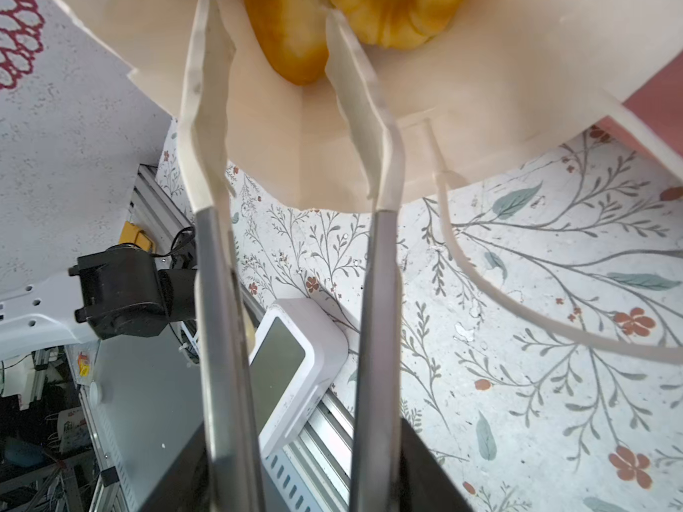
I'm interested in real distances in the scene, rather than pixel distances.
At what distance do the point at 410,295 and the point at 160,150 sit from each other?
56.1 cm

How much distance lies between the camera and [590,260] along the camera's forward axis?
8.51 inches

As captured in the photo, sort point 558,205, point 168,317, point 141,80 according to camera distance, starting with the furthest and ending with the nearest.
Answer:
point 168,317, point 558,205, point 141,80

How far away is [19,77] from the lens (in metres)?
0.41

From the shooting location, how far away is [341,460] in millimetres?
317

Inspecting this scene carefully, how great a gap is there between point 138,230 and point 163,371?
23.0 cm

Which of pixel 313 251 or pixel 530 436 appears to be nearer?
pixel 530 436

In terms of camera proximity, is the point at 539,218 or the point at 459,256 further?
the point at 459,256

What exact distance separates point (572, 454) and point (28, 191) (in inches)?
28.68

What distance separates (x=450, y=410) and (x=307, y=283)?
164mm

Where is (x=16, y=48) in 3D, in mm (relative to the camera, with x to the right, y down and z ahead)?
(-440, -263, 398)

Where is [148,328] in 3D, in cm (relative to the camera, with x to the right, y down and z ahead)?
(-21.4, 7.5, 35.0)

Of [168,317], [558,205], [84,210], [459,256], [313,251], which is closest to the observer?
[558,205]

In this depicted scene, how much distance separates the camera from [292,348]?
291 mm

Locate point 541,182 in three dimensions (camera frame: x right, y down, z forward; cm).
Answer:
(12.7, -4.5, 23.0)

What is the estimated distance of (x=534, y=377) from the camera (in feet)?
0.76

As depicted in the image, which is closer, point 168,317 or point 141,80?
point 141,80

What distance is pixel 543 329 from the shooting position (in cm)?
23.0

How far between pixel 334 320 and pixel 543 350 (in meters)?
0.17

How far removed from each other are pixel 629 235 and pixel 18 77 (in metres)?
0.68

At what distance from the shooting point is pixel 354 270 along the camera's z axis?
12.30 inches

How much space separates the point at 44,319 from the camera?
28.6cm

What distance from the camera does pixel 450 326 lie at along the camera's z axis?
0.26 m
